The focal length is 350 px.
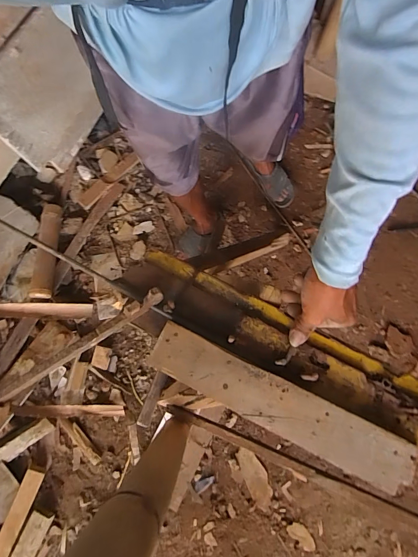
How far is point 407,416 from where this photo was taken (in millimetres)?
434

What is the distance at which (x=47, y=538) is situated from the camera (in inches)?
42.14

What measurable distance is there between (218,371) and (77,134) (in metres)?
1.179

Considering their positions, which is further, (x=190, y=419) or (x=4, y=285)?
(x=4, y=285)

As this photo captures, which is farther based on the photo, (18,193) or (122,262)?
(18,193)

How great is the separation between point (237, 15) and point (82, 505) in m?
1.310

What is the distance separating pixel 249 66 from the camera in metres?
0.484

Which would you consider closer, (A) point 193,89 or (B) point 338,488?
(A) point 193,89

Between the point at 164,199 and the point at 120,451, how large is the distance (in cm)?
90.2

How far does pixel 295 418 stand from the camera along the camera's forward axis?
41.4cm

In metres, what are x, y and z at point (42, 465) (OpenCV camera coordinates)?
(-0.533, 0.596, 1.116)

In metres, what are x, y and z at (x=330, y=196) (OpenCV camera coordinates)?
(0.131, -0.089, 0.374)

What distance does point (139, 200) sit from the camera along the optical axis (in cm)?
133.0

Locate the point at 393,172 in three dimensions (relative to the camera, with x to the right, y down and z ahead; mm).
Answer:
(166, -96, 312)

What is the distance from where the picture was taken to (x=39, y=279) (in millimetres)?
1180

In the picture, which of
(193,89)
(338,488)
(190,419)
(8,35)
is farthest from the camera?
(8,35)

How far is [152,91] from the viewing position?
1.643 feet

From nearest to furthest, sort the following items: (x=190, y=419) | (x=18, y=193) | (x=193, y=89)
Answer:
(x=193, y=89)
(x=190, y=419)
(x=18, y=193)

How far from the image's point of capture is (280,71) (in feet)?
1.821

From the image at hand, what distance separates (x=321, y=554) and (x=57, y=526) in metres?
0.817

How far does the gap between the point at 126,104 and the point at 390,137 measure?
447 millimetres

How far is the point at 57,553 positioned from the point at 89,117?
1471 millimetres

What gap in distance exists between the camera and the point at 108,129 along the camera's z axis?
1.431m
